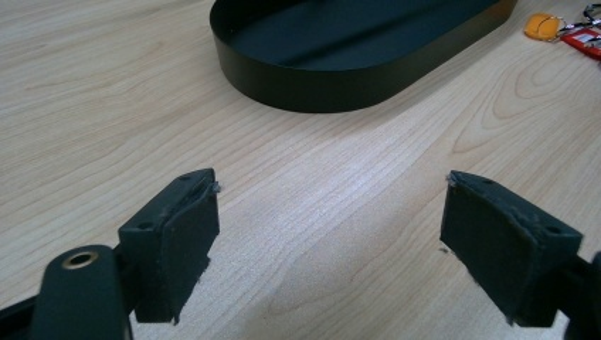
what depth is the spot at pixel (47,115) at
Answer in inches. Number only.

7.7

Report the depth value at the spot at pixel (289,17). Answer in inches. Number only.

10.5

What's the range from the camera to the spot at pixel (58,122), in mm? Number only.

191

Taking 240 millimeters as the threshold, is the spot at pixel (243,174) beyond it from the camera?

No

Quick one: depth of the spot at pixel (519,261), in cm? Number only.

6.7

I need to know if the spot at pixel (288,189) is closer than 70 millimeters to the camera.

No

